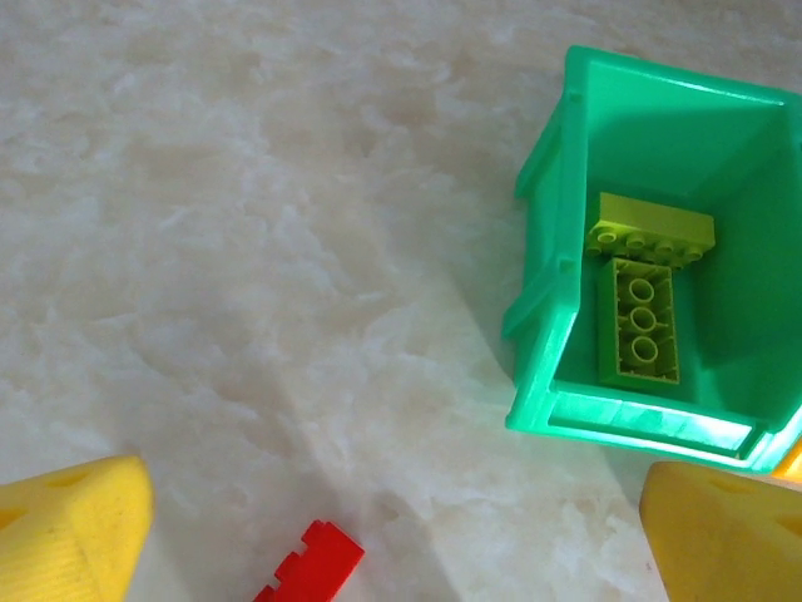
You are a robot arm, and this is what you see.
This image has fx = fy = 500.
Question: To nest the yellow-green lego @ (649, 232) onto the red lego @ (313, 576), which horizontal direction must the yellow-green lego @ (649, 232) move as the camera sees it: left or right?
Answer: left

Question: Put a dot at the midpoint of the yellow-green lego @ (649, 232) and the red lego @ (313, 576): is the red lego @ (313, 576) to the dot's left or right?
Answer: left

